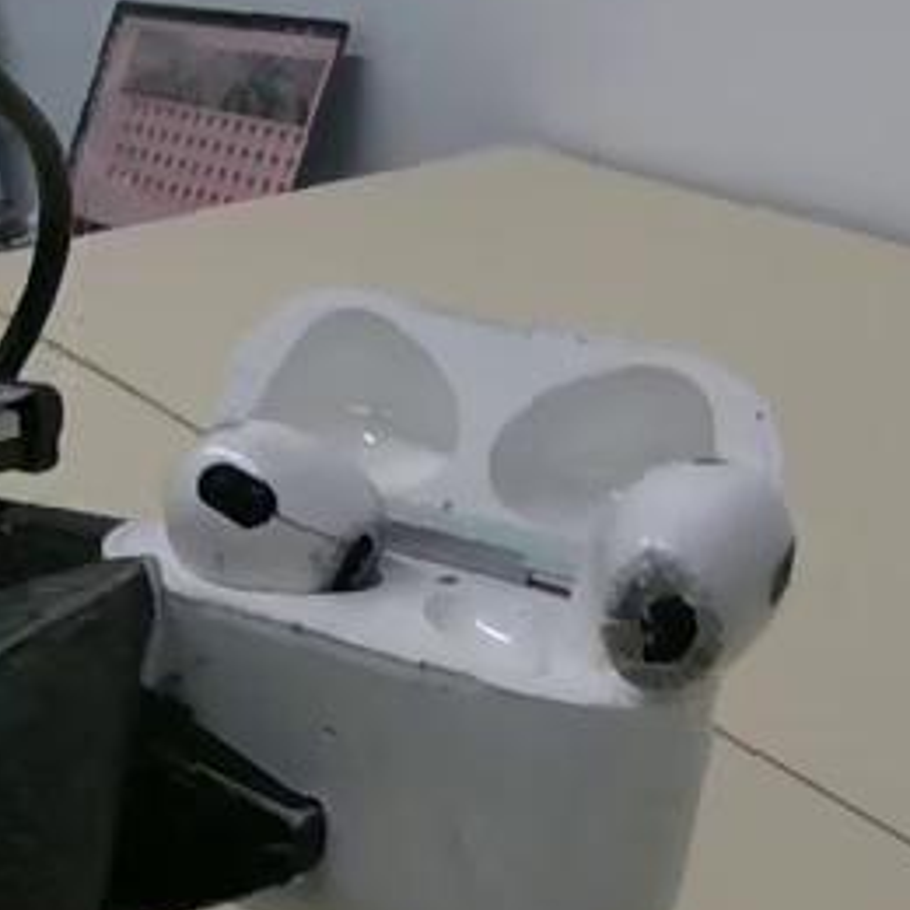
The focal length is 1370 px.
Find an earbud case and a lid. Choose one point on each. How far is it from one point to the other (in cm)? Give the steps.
Earbud case: pixel (512, 792), depth ≈ 10.7 cm
Lid: pixel (498, 435), depth ≈ 12.2 cm
Offset in the image plane ≈ 2.8 cm
Depth offset = 12.2 − 10.7 = 1.5 cm
Distance = √(offset in the image plane² + depth offset²) = √(2.8² + 1.5²) = 3.2 cm
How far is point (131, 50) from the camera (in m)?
1.009
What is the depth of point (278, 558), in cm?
11.1
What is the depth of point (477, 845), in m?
0.110
